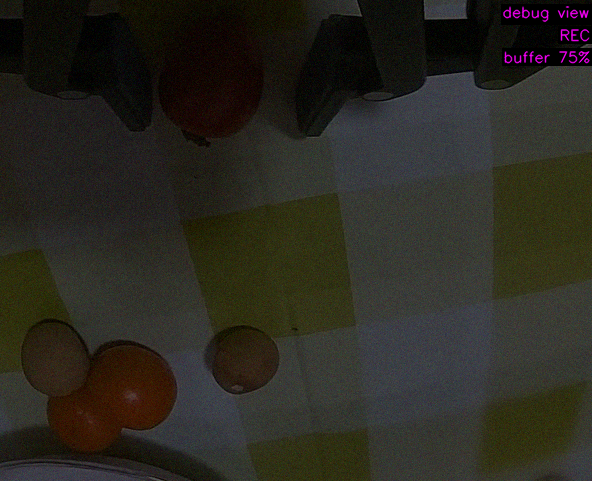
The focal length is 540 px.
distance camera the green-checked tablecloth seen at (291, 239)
7.4 in
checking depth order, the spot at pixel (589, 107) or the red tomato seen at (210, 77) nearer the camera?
the red tomato seen at (210, 77)
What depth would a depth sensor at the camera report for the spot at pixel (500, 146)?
6.9 in
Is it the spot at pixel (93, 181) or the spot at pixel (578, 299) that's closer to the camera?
the spot at pixel (93, 181)
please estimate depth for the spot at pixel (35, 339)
7.3 in
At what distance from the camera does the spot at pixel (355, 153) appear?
6.9 in
